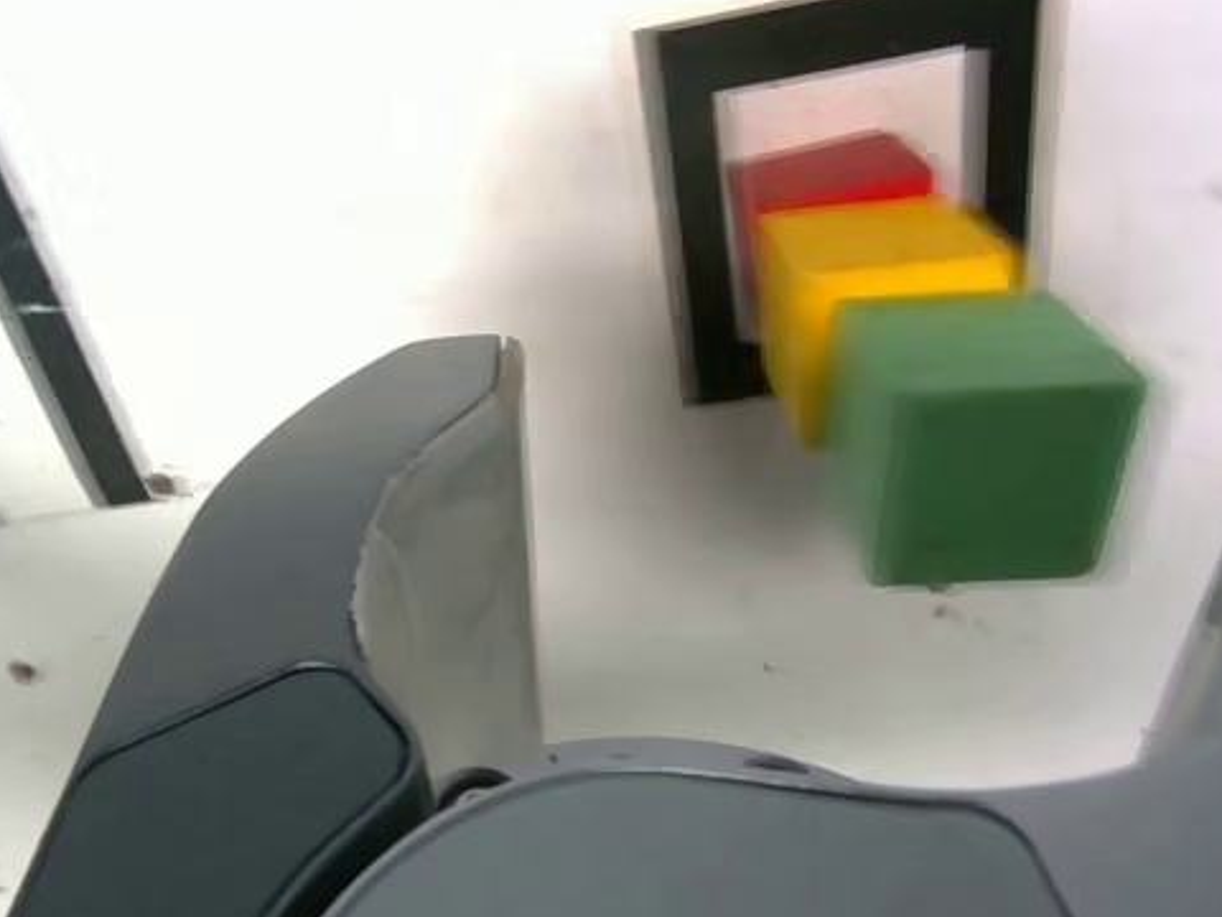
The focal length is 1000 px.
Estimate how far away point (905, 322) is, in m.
0.18
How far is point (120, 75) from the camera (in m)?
0.25
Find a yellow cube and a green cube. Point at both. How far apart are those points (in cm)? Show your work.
Yellow cube: at (884, 248), depth ≈ 19.7 cm
Green cube: at (986, 411), depth ≈ 16.0 cm
Difference in the image plane ≈ 3.3 cm
Depth difference = 19.7 - 16.0 = 3.7 cm
Total distance = √(difference in the image plane² + depth difference²) = √(3.3² + 3.7²) = 5.0 cm
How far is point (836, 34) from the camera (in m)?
0.24
